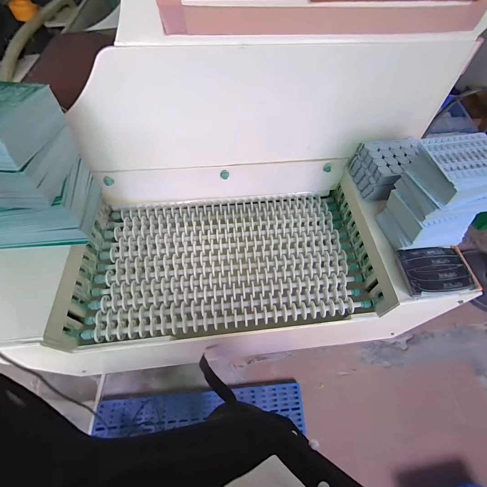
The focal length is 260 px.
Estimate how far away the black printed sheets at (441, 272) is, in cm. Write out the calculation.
Edges: (395, 251), (477, 285)
Physical size ≈ 19.4 cm
Size in pixels = √((477 − 395)² + (285 − 251)²) = 89 px
Depth = focal length × physical size / size in pixels = 260 × 19.4 / 89 = 56.7 cm
